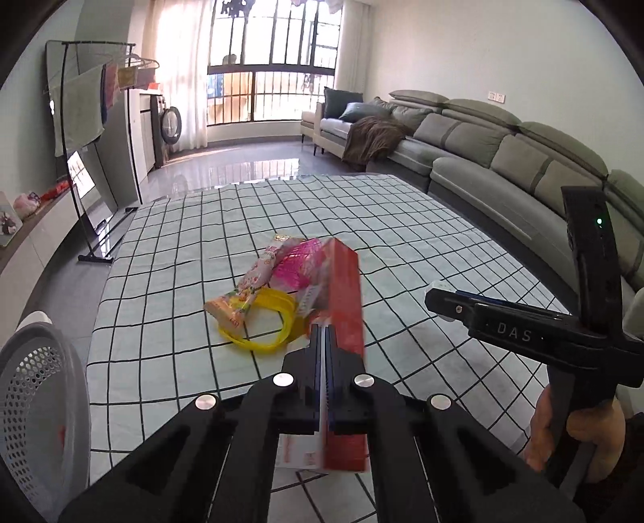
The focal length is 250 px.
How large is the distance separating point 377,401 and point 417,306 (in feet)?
0.750

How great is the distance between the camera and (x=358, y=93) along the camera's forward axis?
2.017 meters

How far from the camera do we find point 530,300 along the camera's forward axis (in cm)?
29.9

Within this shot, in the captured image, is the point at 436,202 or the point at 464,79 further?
the point at 464,79

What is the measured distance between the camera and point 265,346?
0.210m

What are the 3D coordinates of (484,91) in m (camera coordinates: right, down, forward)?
(1.357, -1.488, 1.321)

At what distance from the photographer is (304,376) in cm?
8.2

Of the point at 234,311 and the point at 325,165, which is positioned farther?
the point at 325,165

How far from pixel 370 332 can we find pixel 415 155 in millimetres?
1186

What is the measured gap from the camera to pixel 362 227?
0.406 meters

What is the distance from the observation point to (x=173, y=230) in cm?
35.8

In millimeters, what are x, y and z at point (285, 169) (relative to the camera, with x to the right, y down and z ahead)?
(-340, -909, 2104)

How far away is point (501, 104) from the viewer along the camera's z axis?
1.237m

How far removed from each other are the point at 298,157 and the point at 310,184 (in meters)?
2.187

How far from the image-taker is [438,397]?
0.065m

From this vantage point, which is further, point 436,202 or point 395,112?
point 395,112

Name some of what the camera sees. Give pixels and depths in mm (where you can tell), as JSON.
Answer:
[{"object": "snack wrapper", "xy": [246, 288], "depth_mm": 227}, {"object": "grey sofa", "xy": [503, 169], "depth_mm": 1132}, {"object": "clothes rack", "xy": [65, 120]}, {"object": "grey perforated basket", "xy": [36, 398]}, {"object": "toothpaste box", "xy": [344, 314]}, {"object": "yellow ring", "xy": [270, 322]}]

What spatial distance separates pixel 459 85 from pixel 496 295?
232.4 cm
